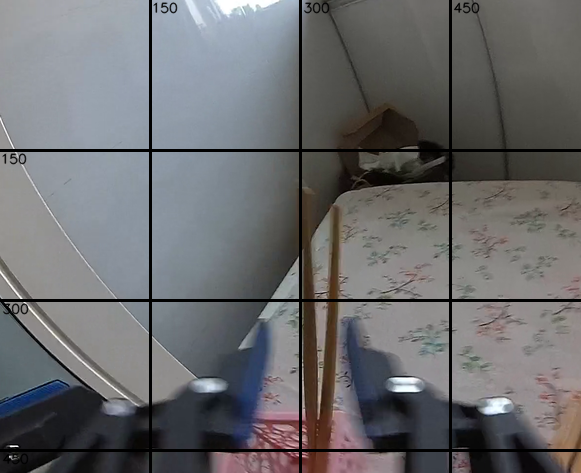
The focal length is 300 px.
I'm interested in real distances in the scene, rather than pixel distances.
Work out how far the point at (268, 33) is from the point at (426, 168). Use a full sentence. The distance separating the point at (268, 33) and the point at (426, 168) is roughly 435 mm.
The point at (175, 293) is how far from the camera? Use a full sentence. Along the camera's viewing axis, the point at (175, 293) is 408 mm out.
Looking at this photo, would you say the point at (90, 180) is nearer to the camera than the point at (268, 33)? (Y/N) Y
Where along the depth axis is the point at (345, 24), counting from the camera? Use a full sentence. In camera coordinates, the point at (345, 24) has a depth of 698 mm.
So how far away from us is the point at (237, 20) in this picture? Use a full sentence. The camera sees the point at (237, 20) at a depth of 465 mm.
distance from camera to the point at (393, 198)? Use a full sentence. The camera's distance to the point at (393, 198) comes out to 478 mm.
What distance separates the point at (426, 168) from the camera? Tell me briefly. The depth of the point at (426, 168) is 572 mm.
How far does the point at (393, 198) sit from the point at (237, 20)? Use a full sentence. In the real scene, the point at (237, 20) and the point at (393, 198) are separated by 443 mm, point to point.
